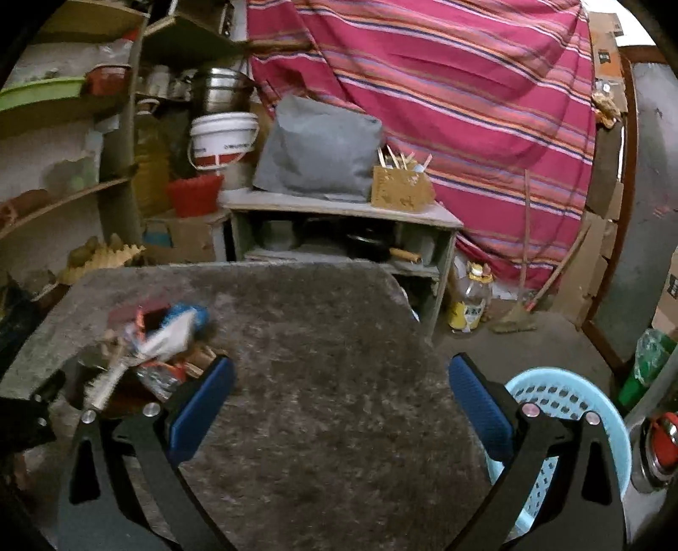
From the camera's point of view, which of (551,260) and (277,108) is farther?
(551,260)

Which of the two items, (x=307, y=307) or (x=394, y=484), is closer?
(x=394, y=484)

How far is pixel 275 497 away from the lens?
0.491 ft

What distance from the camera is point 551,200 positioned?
1.00m

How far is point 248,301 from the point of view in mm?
398

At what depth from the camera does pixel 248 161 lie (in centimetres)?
96.1

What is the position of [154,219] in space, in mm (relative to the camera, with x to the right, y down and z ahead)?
(-656, -207, 731)

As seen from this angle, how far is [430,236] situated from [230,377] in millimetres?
830

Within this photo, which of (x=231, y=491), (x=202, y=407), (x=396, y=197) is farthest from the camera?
(x=396, y=197)

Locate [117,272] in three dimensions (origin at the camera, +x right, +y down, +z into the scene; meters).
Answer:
(-0.504, -0.014, 0.428)

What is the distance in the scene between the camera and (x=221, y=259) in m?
0.78

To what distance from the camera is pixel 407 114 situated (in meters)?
0.92

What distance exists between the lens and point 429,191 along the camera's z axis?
86.7cm

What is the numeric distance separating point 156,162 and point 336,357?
3.392ft

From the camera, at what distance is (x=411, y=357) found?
30.2 cm

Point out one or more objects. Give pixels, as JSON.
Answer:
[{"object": "blue basket", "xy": [593, 407]}]

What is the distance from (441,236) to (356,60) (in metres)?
0.83

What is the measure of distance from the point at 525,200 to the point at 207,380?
1.43m
